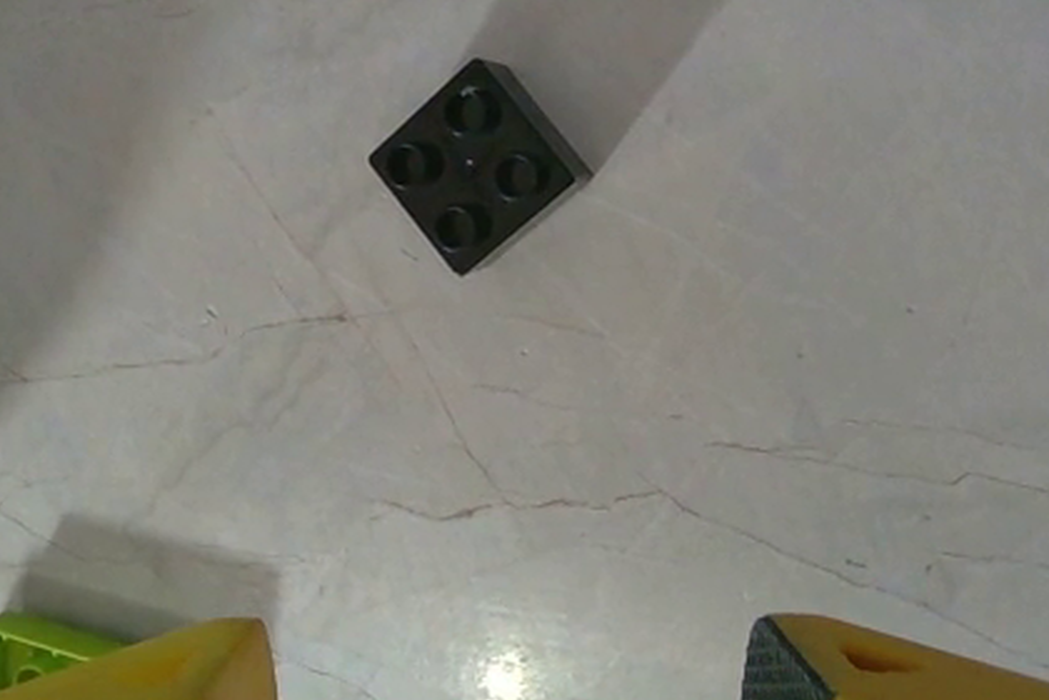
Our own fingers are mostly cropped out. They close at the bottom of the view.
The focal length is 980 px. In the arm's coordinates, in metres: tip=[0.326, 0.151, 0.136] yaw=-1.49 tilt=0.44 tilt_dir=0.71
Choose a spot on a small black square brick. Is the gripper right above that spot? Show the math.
Small black square brick: at (475, 166)
Spot straight below the gripper: (662, 402)
Error right in the image ≈ -0.034 m
Error up in the image ≈ 0.050 m
Image right, in the arm's axes = (cos(yaw), sin(yaw)) = (cos(-1.49), sin(-1.49)) = (0.081, -0.997)
Image up, in the arm's axes = (-sin(yaw), cos(yaw)) = (0.997, 0.081)
Move = error right × image right + error up × image up = -0.034 × (0.081, -0.997) + 0.050 × (0.997, 0.081) = (0.047, 0.038) m
Goal = tip + move = (0.326, 0.151) + (0.047, 0.038) = (0.373, 0.189) m
Distance to move = √(0.047² + 0.038²) = 0.060 m
Lined up (within 0.02 m)? 0.060 ≥ 0.02, so no
